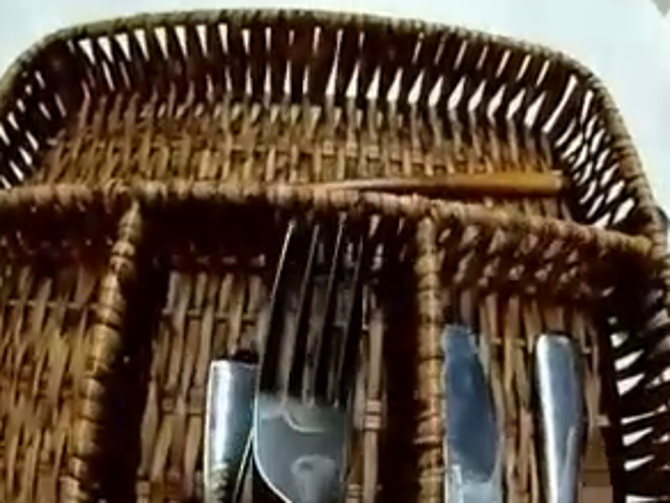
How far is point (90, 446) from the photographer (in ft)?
0.32

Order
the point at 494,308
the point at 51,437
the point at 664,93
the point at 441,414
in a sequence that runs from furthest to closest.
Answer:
the point at 664,93
the point at 494,308
the point at 51,437
the point at 441,414

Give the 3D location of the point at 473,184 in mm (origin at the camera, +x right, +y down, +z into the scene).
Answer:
(57, -29, 193)

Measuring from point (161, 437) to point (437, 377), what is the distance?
8.6cm

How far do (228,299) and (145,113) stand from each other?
0.353 ft

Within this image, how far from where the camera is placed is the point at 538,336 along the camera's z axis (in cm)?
15.9

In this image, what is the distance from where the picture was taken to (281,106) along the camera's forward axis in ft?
0.70

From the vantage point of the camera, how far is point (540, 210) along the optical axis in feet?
0.64

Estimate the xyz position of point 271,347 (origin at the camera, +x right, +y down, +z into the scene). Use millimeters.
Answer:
(-15, 23, 115)

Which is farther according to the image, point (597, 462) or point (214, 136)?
point (214, 136)

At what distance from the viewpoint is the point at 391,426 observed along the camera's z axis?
5.49 inches

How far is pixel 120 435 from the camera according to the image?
4.79 inches

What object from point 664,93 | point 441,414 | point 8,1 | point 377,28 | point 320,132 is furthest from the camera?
point 8,1

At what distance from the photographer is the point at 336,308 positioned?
0.401 ft

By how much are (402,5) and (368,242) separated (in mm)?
223

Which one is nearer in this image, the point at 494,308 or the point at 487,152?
the point at 494,308

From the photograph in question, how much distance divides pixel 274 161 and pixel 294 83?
4.3cm

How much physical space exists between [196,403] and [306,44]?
0.488ft

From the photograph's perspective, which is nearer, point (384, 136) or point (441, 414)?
point (441, 414)

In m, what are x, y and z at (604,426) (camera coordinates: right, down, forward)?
(0.097, 0.057, 0.144)

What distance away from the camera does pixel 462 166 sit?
0.666ft

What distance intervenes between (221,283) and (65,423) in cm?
7.3

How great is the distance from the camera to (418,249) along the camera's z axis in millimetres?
131
